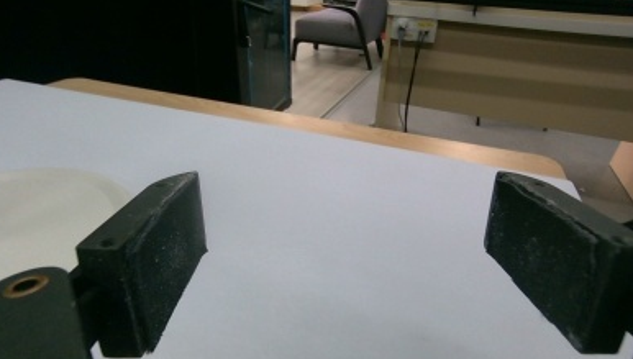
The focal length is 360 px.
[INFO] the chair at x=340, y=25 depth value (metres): 3.256
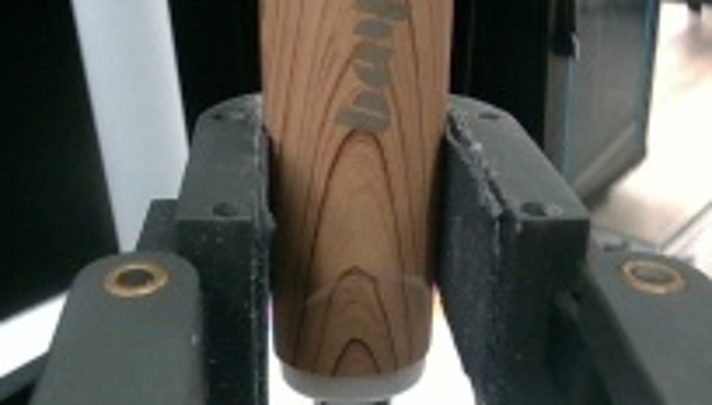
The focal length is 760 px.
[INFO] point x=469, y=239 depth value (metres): 0.088
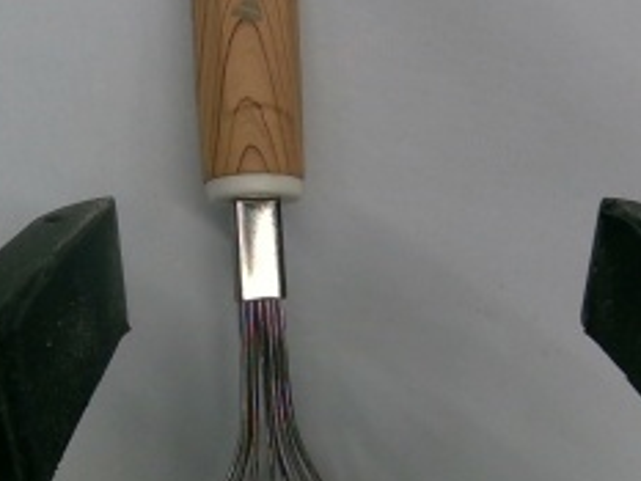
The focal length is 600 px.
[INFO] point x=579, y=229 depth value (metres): 0.150
